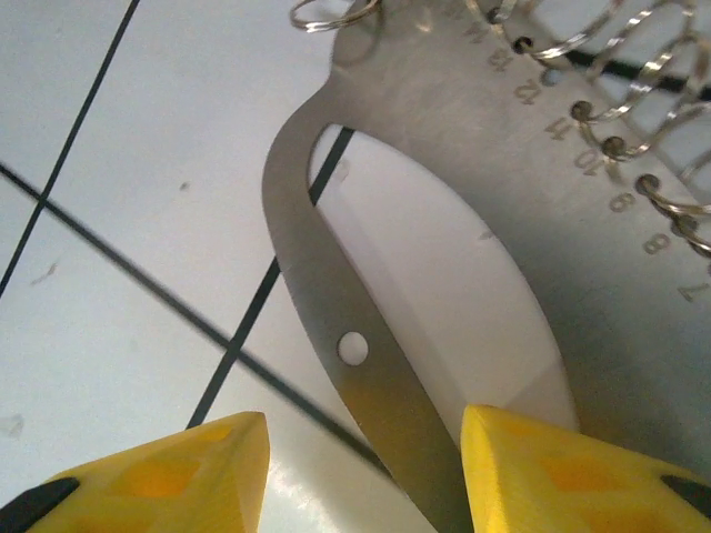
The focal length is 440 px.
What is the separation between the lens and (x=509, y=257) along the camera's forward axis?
0.095 metres

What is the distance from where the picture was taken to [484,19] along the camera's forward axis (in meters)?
0.103

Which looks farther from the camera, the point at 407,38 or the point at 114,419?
the point at 114,419

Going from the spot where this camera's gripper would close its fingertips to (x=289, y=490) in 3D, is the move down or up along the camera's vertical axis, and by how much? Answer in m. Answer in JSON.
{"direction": "down", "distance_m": 0.020}

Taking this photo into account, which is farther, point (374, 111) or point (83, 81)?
point (83, 81)

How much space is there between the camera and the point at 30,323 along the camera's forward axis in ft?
0.496

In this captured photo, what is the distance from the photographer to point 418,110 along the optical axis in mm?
106

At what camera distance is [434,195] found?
4.04 inches

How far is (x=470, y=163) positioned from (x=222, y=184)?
70mm

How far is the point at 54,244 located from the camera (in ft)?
0.496

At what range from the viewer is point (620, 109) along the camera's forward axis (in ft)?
0.296

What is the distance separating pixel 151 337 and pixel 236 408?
0.119ft

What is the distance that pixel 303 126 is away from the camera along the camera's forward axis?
0.118 metres

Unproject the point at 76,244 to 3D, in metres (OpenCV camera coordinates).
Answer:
(-0.094, -0.009, 0.147)

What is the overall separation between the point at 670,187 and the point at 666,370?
36 mm

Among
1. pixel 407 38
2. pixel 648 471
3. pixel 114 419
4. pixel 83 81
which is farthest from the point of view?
pixel 83 81

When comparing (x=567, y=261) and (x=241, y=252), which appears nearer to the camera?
(x=567, y=261)

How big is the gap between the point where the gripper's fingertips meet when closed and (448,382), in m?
0.021

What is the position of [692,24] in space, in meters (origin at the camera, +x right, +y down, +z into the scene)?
(0.067, -0.049, 0.087)

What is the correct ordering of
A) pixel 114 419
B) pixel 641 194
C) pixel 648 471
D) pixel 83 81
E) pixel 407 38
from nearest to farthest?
pixel 648 471, pixel 641 194, pixel 407 38, pixel 114 419, pixel 83 81

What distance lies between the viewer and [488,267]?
0.316 ft

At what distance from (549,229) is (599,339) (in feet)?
0.080

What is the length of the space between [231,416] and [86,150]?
118mm

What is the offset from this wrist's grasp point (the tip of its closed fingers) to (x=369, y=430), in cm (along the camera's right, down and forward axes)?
(0.1, 0.3, 0.9)

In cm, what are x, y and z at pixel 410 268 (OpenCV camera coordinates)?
(1.3, -0.1, 10.2)

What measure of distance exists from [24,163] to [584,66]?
0.187m

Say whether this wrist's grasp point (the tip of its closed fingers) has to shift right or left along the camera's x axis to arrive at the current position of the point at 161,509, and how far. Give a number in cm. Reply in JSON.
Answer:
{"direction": "left", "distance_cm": 2.8}
